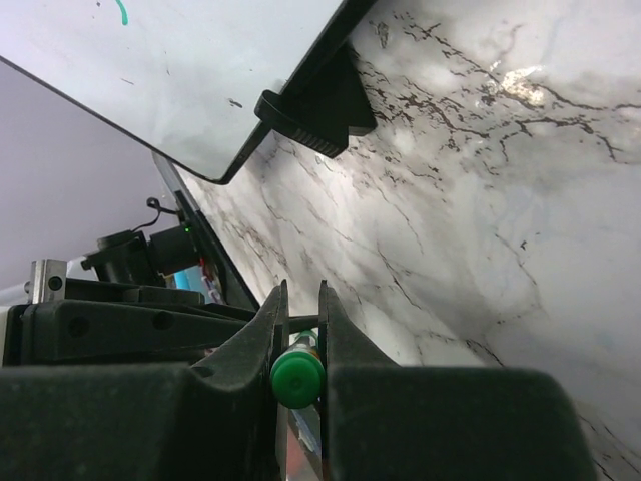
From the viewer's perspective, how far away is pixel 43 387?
0.100ft

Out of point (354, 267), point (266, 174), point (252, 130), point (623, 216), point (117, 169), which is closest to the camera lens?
point (623, 216)

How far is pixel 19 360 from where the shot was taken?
147mm

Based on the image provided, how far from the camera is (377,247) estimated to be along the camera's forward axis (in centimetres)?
16.1

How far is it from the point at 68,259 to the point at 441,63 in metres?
0.867

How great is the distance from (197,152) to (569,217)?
184mm

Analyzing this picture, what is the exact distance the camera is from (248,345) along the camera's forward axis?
0.089 metres

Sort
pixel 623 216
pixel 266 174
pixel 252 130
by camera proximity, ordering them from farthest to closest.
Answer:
pixel 266 174 > pixel 252 130 > pixel 623 216

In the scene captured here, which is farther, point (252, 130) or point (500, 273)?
point (252, 130)

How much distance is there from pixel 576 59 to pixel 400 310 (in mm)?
109

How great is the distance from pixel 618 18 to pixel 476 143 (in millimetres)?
38

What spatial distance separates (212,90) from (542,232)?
120mm

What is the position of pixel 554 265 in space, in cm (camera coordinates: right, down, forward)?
(5.5, 0.5, 9.3)

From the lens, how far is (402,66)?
11.4 cm

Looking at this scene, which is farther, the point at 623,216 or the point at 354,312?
the point at 354,312

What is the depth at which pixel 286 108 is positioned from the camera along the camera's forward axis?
12.0cm

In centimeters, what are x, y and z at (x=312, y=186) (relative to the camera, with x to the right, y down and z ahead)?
(-0.5, -2.7, 19.3)

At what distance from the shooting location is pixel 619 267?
0.080 metres

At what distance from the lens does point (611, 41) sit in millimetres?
68

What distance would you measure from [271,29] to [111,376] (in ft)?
0.316

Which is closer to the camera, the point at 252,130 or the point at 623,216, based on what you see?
the point at 623,216

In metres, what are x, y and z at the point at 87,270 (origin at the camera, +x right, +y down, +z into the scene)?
(-0.291, 0.034, 0.481)

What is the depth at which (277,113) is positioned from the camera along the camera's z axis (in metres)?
0.119
